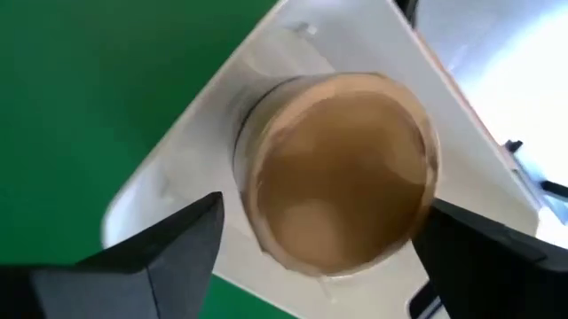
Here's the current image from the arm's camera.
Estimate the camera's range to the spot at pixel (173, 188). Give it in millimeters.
190
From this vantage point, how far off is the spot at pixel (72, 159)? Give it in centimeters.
17.2
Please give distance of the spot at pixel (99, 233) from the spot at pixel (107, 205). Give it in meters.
0.021
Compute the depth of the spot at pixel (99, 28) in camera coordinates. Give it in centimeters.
15.6
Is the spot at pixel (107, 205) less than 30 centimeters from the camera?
yes
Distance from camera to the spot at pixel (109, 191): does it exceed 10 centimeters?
yes
